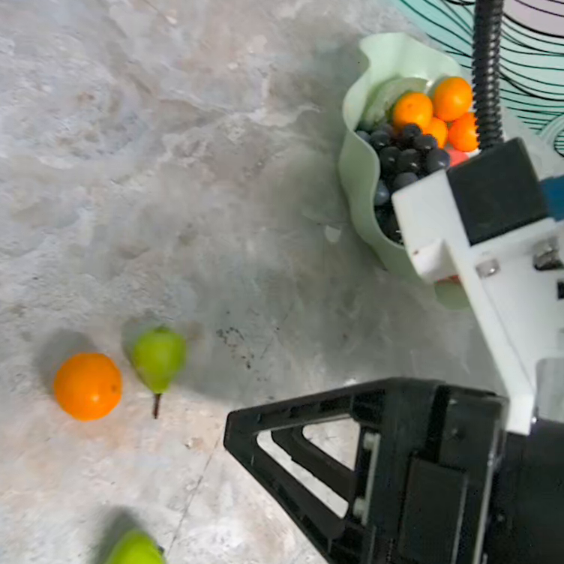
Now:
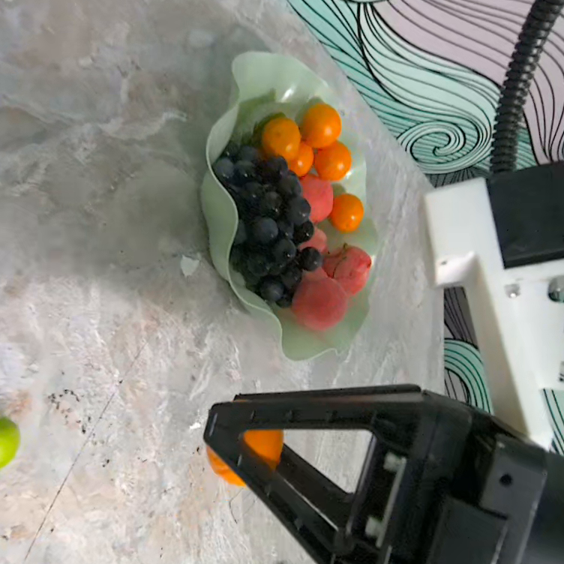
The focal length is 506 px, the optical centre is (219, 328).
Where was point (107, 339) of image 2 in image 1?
[264, 289]
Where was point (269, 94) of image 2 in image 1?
[397, 74]
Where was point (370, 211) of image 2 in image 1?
hidden
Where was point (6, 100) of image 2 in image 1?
[174, 94]
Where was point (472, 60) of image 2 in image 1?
out of view
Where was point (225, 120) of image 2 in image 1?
[357, 87]
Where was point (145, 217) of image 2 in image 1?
[289, 190]
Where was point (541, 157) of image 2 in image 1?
out of view
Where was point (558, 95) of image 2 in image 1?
out of view
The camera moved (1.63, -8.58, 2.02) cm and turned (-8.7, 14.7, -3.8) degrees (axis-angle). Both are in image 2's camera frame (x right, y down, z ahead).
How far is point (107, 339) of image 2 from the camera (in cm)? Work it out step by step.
In image 1: (264, 289)
Lens distortion: small
Without the rotation = (264, 289) rotated by (8.7, -14.7, 3.8) degrees = (138, 208)
Parallax in y = 208 - 339 = -131 px
Pixels from centre = 208 - 328 = -120 px
Depth = (focal length * move down - pixels from centre * move ahead) / parallax = (506 * (-8.58) - (-120) * 2.02) / (-131) = (-4341.48 - (-242.4)) / (-131) = -4099.08 / (-131) = 31.3 cm
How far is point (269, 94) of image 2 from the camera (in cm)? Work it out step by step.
In image 1: (397, 74)
Lens distortion: small, but non-square pixels can throw off triangulation
Depth by eye: about 40.2 cm
